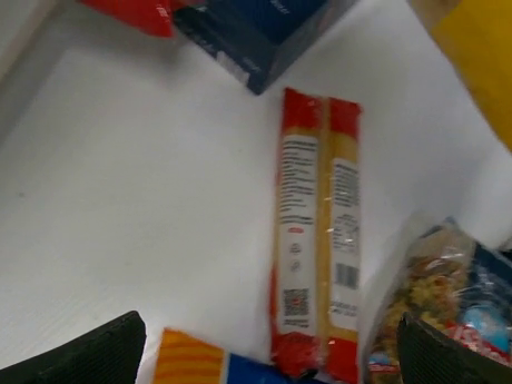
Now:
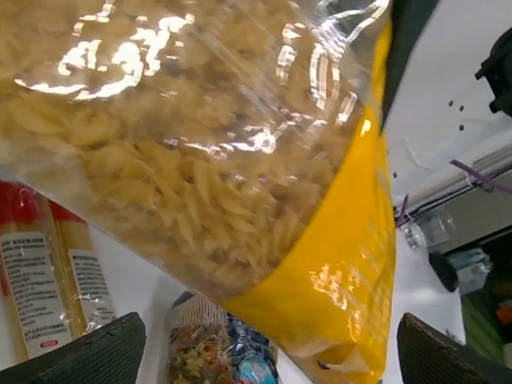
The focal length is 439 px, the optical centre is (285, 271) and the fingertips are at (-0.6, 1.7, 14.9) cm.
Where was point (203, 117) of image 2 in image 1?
out of view
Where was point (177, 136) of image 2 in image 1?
out of view
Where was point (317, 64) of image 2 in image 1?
out of view
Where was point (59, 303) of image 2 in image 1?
[313, 200]
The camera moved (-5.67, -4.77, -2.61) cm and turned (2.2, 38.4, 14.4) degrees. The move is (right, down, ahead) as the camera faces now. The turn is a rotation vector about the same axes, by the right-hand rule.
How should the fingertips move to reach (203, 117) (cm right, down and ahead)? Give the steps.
Match in image 1: out of view, so can't triangulate
Depth ≈ 14.0 cm
Right of the camera = (x - centre x) * depth / focal length = (203 - 285) * 14.0 / 439 = -2.6 cm
Down from the camera = (y - centre y) * depth / focal length = (117 - 271) * 14.0 / 439 = -4.9 cm
Offset = (right, down, depth) - fingertips = (-2.6, -4.9, 14.0) - (-0.6, 1.7, 14.9) = (-2.0, -6.6, -0.9) cm
Would closing now pinch that exact spot? no
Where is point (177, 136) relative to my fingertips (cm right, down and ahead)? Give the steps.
Match in image 1: out of view, so can't triangulate
Depth ≈ 13.7 cm
Right of the camera = (x - centre x) * depth / focal length = (177 - 285) * 13.7 / 439 = -3.4 cm
Down from the camera = (y - centre y) * depth / focal length = (136 - 271) * 13.7 / 439 = -4.2 cm
Offset = (right, down, depth) - fingertips = (-3.4, -4.2, 13.7) - (-0.6, 1.7, 14.9) = (-2.8, -5.9, -1.2) cm
Would closing now pinch that exact spot? no
